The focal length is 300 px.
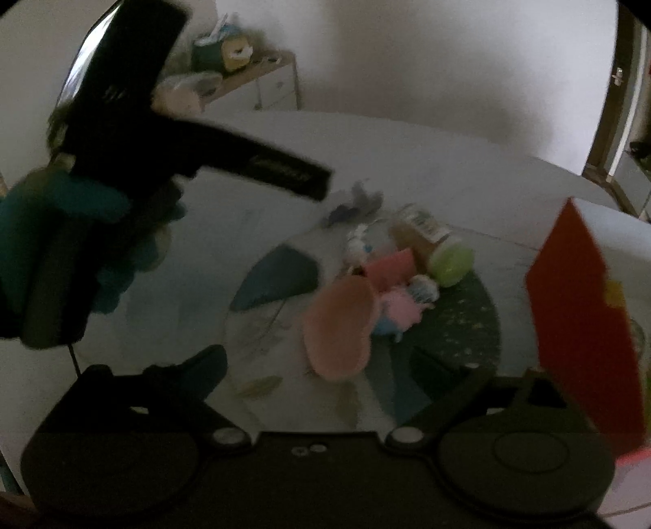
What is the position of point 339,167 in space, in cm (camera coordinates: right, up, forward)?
(2.9, 16.3, 42.2)

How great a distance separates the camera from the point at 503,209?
1.142 ft

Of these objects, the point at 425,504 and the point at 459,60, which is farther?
the point at 459,60

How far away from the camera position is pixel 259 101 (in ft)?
2.984

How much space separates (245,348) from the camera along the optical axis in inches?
9.75

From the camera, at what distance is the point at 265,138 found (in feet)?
1.676

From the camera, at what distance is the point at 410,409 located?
0.668 ft

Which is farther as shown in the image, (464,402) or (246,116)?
(246,116)

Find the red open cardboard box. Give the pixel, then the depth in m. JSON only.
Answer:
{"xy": [577, 317], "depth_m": 0.167}

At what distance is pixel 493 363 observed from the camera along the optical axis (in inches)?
8.60

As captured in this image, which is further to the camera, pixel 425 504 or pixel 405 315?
pixel 405 315

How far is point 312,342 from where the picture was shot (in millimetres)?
234

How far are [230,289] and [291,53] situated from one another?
46.82 inches

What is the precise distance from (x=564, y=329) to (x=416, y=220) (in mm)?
170

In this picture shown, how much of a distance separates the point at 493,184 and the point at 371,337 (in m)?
0.322

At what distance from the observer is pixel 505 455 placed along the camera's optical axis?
0.143 ft

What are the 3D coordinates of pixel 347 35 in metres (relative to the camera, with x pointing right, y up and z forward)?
(0.106, 0.937, 0.883)

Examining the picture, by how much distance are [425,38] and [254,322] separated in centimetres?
115.2
